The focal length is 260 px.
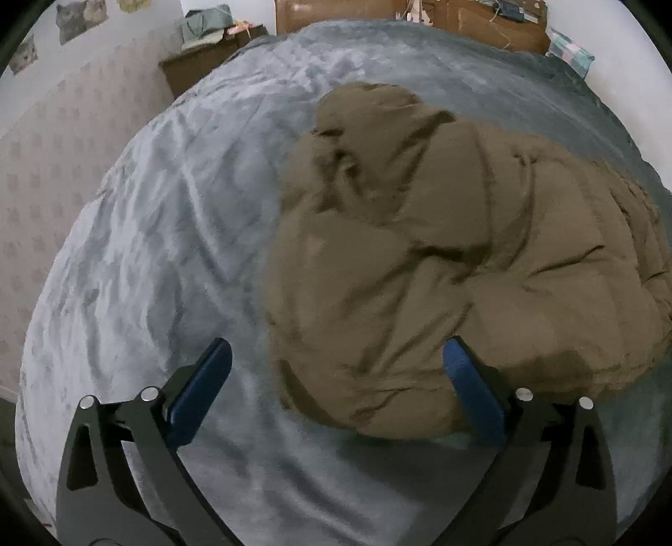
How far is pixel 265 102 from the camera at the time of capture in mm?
492

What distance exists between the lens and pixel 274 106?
47.9 centimetres

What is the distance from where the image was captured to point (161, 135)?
0.455m

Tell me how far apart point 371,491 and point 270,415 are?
0.315ft

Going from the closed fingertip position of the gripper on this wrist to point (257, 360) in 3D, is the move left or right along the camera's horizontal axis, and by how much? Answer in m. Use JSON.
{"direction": "left", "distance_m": 0.063}

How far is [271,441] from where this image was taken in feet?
0.516

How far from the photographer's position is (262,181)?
0.339m

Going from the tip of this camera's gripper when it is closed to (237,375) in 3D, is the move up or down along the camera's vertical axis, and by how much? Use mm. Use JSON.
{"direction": "down", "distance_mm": 48}

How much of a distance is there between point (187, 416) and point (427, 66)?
3.270ft

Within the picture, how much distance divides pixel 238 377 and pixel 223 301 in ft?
0.235

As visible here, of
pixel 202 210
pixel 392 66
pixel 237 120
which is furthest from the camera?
pixel 392 66

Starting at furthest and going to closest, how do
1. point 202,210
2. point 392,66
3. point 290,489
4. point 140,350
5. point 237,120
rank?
point 392,66
point 237,120
point 202,210
point 140,350
point 290,489

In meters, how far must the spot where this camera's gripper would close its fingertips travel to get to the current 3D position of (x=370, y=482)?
0.121

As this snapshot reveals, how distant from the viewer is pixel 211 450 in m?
0.153

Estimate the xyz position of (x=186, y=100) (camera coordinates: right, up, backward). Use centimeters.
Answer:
(-48.5, 54.1, -57.9)

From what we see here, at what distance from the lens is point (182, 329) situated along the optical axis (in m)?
0.208

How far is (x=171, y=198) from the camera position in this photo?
0.331 m

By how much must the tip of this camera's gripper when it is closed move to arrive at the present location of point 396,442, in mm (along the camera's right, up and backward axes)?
(43, -91, -24)

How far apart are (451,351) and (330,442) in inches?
4.70

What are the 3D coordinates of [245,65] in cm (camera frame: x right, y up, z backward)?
(-37.1, 81.4, -73.1)

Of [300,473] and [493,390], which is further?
[300,473]

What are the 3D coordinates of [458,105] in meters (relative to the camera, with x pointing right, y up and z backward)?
(0.293, 0.405, -0.485)

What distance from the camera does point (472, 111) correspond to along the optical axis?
472mm

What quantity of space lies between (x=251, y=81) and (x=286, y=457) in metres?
0.868

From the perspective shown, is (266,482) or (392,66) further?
(392,66)

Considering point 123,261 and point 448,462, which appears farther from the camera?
point 123,261

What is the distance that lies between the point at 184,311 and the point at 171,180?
27.4 cm
